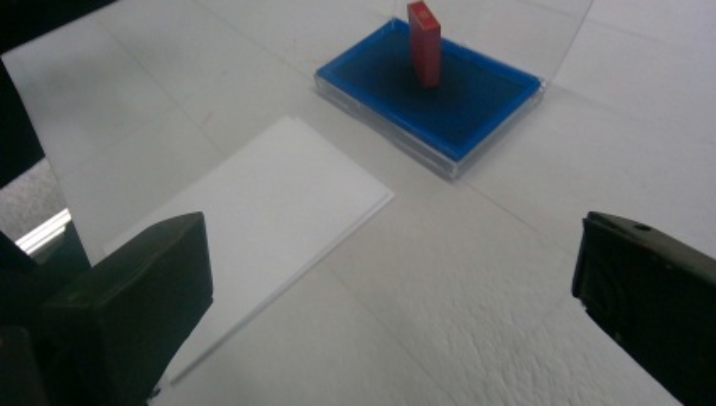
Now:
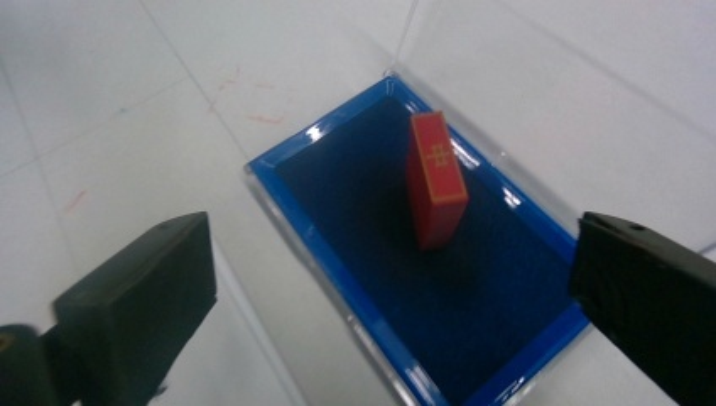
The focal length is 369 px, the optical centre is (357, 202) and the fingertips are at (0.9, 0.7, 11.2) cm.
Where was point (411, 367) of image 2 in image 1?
[436, 140]
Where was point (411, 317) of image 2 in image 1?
[429, 119]
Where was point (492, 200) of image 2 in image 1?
[460, 62]
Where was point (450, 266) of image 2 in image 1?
[443, 93]
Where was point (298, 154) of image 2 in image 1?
[345, 63]
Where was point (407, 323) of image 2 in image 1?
[428, 122]
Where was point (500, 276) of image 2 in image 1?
[471, 92]
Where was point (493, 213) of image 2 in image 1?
[462, 67]
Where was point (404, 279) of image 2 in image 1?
[420, 104]
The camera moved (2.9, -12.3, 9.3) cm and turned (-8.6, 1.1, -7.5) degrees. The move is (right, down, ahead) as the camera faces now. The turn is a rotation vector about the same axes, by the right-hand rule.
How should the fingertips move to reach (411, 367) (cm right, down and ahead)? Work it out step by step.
Match in image 1: (436, 140)
Lens distortion: small
Corrected for the turn = (436, 140) rotated by (8.6, -1.1, 7.5) degrees = (443, 93)
Shift in y = 93 - 367 = -274 px
Pixels from centre = 93 - 202 = -109 px
Depth = (focal length · move down - pixels from centre · move ahead) / shift = (369 · (-12.3) - (-109) · 9.3) / (-274) = (-4538.7 - (-1013.7)) / (-274) = -3525 / (-274) = 12.9 cm
Right of the camera = (x - centre x) · depth / focal length = (411 - 357) · 12.9 / 369 = 1.9 cm
Down from the camera = (y - centre y) · depth / focal length = (367 - 202) · 12.9 / 369 = 5.8 cm
Offset = (right, down, depth) - fingertips = (1.9, 5.8, 12.9) - (0.9, 0.7, 11.2) = (1.0, 5.1, 1.7) cm
Is that point where the fingertips would close? no
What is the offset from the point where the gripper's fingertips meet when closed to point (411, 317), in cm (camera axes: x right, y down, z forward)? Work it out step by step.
Match in image 1: (429, 119)
Lens distortion: small
Corrected for the turn = (429, 119) rotated by (8.6, -1.1, 7.5) degrees = (439, 69)
Shift in y = 69 - 317 = -248 px
Pixels from centre = 69 - 202 = -133 px
Depth = (focal length · move down - pixels from centre · move ahead) / shift = (369 · (-12.3) - (-133) · 9.3) / (-248) = (-4538.7 - (-1236.9)) / (-248) = -3301.8 / (-248) = 13.3 cm
Right of the camera = (x - centre x) · depth / focal length = (411 - 357) · 13.3 / 369 = 1.9 cm
Down from the camera = (y - centre y) · depth / focal length = (317 - 202) · 13.3 / 369 = 4.1 cm
Offset = (right, down, depth) - fingertips = (1.9, 4.1, 13.3) - (0.9, 0.7, 11.2) = (1.0, 3.4, 2.1) cm
Is that point where the fingertips would close? no
